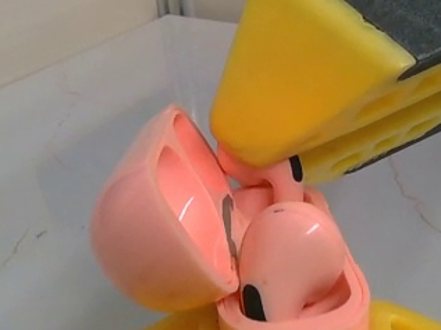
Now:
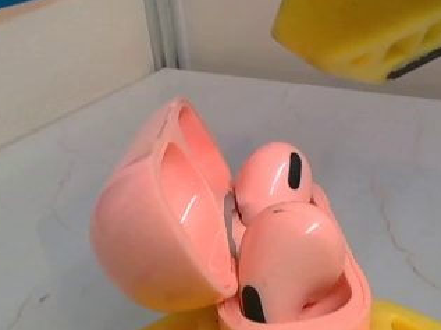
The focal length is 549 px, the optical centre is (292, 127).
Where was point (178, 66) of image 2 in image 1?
[182, 11]
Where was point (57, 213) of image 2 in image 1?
[56, 153]
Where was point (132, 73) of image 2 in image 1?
[135, 18]
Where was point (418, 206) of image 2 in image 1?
[426, 157]
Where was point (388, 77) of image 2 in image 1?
moved
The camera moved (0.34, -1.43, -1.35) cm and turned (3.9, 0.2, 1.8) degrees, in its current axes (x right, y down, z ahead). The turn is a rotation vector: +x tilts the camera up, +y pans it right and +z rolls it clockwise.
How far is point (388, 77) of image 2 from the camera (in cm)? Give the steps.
In image 1: it moved, so can't triangulate
Depth ≈ 14.3 cm
